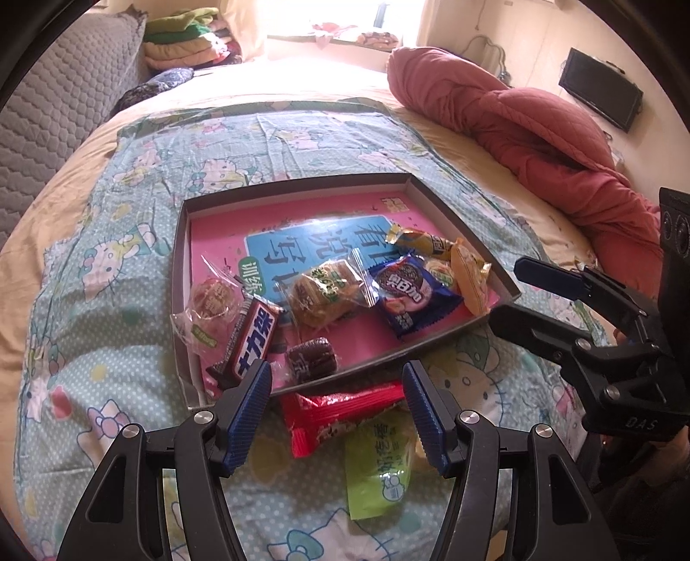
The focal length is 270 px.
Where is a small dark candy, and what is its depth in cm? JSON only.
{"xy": [312, 359], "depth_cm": 16.6}
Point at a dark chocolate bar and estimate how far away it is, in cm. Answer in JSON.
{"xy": [250, 337], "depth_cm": 17.3}
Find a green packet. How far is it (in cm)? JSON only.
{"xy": [380, 466], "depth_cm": 15.2}
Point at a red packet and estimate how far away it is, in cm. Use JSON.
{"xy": [345, 412], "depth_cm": 14.2}
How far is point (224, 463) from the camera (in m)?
0.060
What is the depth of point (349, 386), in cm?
17.7
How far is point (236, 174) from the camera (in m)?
0.332
